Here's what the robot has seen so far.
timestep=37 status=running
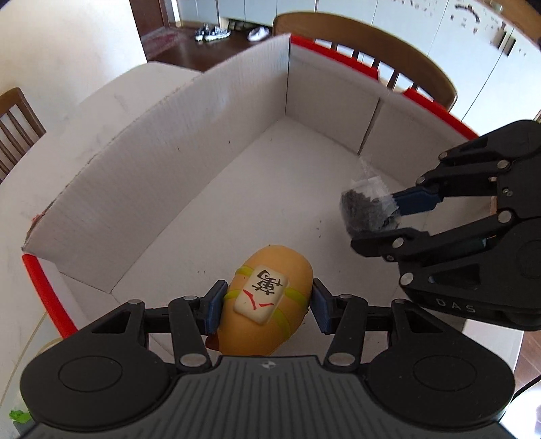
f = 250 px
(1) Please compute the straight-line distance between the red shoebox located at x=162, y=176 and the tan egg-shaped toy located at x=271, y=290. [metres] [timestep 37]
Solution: 0.125 m.
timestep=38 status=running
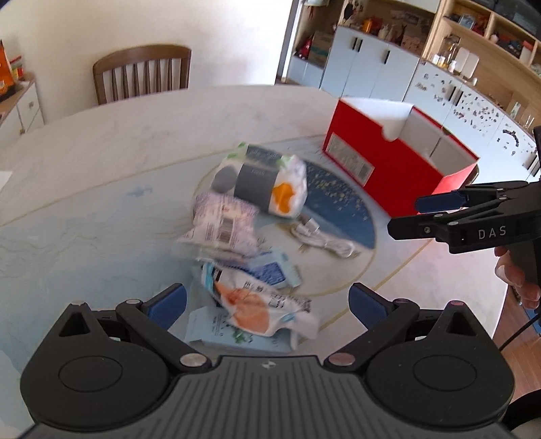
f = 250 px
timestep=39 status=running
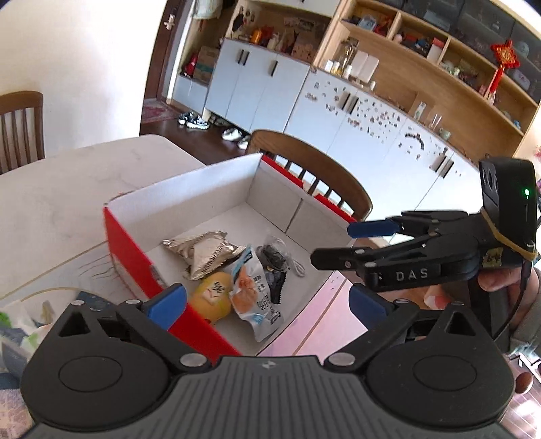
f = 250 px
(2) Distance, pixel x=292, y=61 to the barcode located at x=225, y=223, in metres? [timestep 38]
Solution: 3.261 m.
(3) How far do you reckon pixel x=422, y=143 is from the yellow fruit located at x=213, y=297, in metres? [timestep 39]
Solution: 1.773 m.
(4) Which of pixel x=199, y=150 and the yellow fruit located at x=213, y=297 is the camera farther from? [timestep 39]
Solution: Pixel x=199, y=150.
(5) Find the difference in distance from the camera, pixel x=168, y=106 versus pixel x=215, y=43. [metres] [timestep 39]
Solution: 0.501 m.
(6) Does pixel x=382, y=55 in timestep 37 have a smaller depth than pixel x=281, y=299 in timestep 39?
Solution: No.
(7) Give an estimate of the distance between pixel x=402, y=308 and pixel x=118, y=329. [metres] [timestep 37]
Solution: 0.111 m.
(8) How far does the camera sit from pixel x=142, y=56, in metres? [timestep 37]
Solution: 0.880 m.
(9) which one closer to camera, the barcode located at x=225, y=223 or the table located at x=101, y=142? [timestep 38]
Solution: The barcode.
